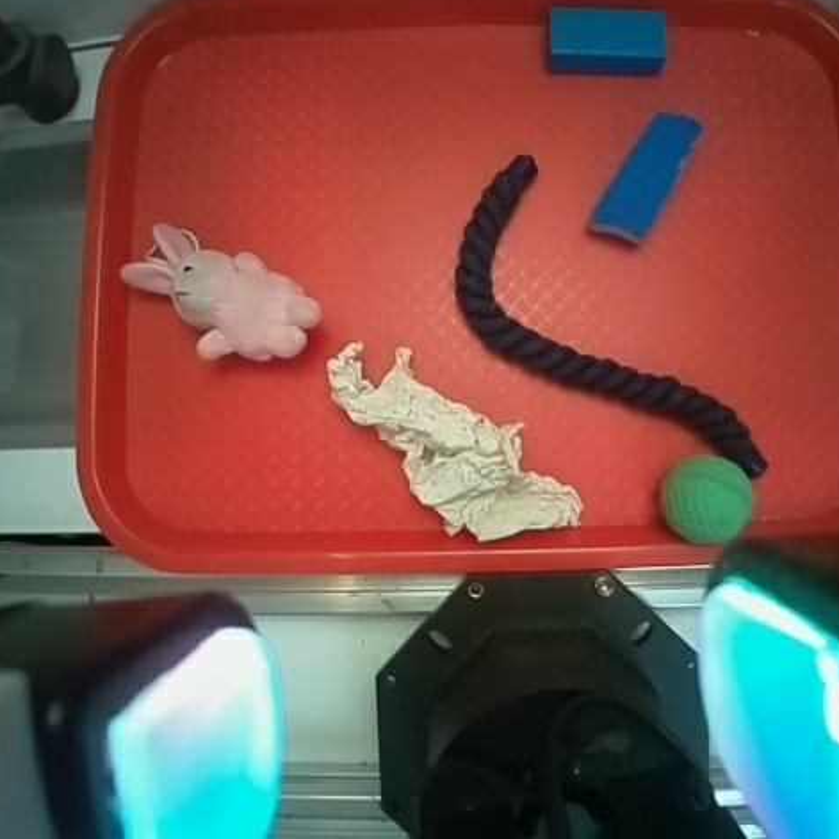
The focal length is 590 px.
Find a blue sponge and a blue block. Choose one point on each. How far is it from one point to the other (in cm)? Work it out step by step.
Blue sponge: at (647, 179), depth ≈ 27.9 cm
Blue block: at (608, 40), depth ≈ 29.1 cm
Gap in the image plane ≈ 8.0 cm
Depth gap = 29.1 − 27.9 = 1.2 cm
Total distance = √(gap in the image plane² + depth gap²) = √(8.0² + 1.2²) = 8.1 cm
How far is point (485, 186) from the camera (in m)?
0.29
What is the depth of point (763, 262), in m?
0.30
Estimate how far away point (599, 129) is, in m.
0.30
